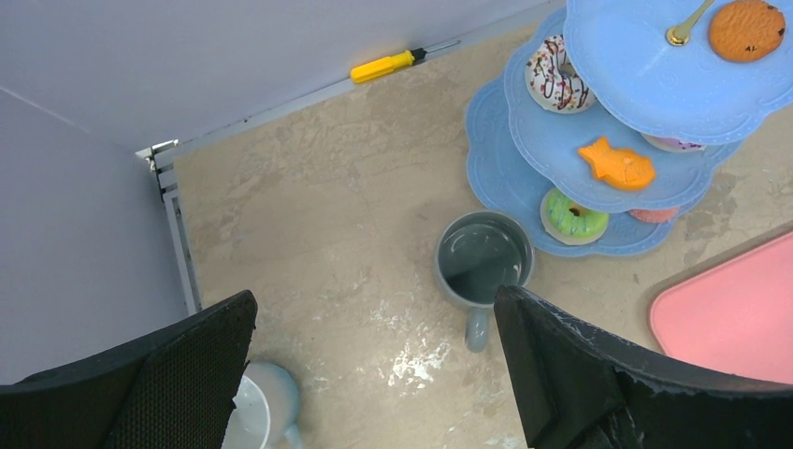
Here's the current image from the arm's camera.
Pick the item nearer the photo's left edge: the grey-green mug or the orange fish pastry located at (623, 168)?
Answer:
the grey-green mug
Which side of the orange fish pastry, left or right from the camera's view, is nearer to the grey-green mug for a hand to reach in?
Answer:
left
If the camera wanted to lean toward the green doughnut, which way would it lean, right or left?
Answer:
right
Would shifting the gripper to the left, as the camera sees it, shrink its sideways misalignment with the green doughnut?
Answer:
no
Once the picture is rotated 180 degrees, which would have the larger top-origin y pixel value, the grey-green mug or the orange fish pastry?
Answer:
the orange fish pastry
